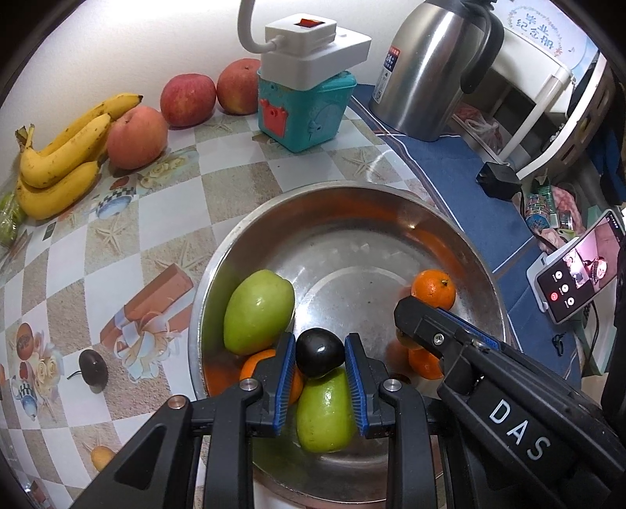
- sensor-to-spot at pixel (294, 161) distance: 0.222 m
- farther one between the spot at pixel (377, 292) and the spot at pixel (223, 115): the spot at pixel (223, 115)
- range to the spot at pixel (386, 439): 0.139 m
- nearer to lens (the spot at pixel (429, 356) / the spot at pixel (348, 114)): the spot at pixel (429, 356)
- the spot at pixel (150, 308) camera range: 0.145 m
